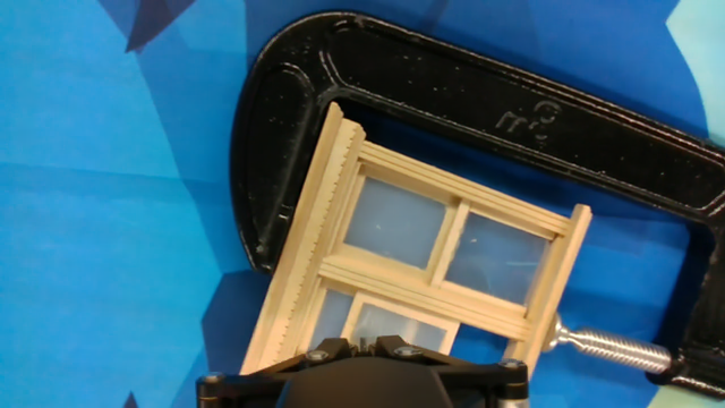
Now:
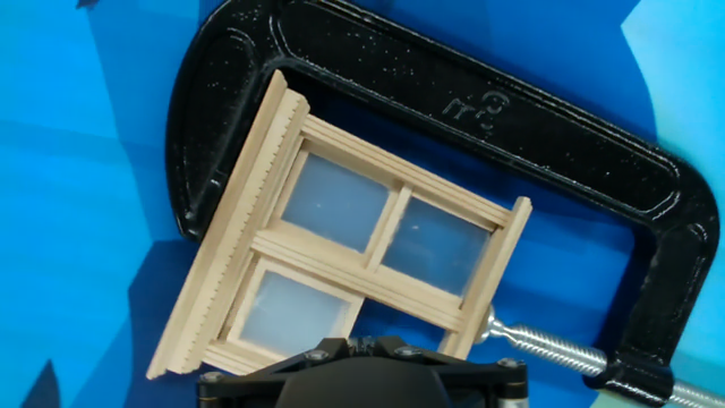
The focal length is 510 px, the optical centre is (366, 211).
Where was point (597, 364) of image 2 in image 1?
[661, 361]
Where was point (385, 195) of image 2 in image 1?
[443, 212]
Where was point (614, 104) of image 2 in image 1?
[664, 104]
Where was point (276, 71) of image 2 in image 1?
[332, 103]
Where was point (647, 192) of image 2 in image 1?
[701, 189]
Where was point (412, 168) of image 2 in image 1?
[469, 184]
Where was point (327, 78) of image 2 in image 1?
[382, 105]
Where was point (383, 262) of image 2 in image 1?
[446, 278]
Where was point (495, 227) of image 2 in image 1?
[555, 235]
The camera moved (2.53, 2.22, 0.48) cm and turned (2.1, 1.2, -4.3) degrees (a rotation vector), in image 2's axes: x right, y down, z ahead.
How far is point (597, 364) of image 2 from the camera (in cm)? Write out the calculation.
Same point in image 1: (661, 361)
Lens distortion: small
With the camera's turn undone = (661, 361) rotated by (-2.1, -1.2, 4.3) degrees = (638, 401)
Disparity in x = 638 − 597 = 41 px
Pixels from centre = 638 − 366 = 272 px
Depth = (focal length × move right − pixels from centre × move ahead) ÷ disparity = (510 × 2.53 − 272 × 0.48) ÷ 41 = (1290.3 − 130.56) ÷ 41 = 1159.74 ÷ 41 = 28.3 cm
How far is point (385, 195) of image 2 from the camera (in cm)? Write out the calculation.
Same point in image 1: (443, 212)
Lens distortion: small
With the camera's turn undone = (443, 212) rotated by (-2.1, -1.2, 4.3) degrees = (431, 236)
Disparity in x = 431 − 385 = 46 px
Pixels from centre = 431 − 366 = 65 px
Depth = (focal length × move right − pixels from centre × move ahead) ÷ disparity = (510 × 2.53 − 65 × 0.48) ÷ 46 = (1290.3 − 31.2) ÷ 46 = 1259.1 ÷ 46 = 27.4 cm
